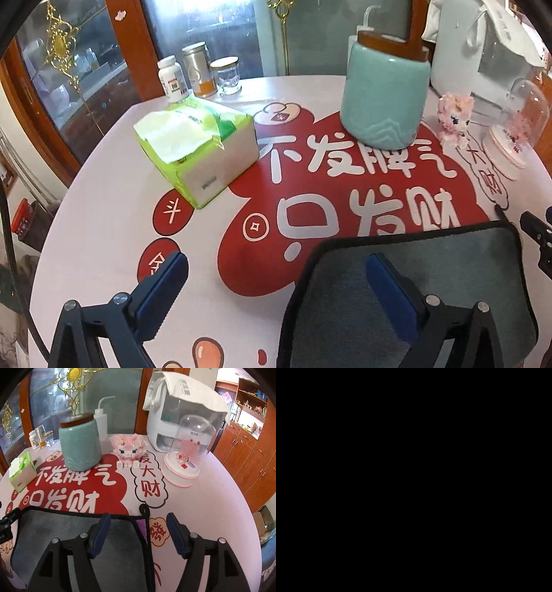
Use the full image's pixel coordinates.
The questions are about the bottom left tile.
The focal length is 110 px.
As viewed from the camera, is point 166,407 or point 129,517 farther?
point 166,407

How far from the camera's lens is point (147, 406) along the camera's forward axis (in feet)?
1.10

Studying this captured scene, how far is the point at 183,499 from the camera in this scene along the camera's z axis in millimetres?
233

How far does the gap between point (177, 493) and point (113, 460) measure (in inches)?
7.88

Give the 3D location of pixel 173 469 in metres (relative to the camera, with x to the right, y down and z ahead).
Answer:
(0.082, -0.040, 0.236)

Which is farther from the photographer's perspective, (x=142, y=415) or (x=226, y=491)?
(x=142, y=415)

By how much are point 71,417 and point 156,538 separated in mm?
335

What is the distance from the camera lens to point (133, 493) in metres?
0.23

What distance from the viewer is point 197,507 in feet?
0.73

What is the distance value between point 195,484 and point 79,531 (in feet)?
0.99

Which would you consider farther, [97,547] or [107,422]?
[107,422]

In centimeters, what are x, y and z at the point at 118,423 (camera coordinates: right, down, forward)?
(-9.8, -30.3, 43.6)

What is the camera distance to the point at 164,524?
0.19 m

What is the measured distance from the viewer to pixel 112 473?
0.26 meters

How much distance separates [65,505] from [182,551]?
225 millimetres

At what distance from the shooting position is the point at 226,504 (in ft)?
0.78

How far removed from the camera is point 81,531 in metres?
0.15
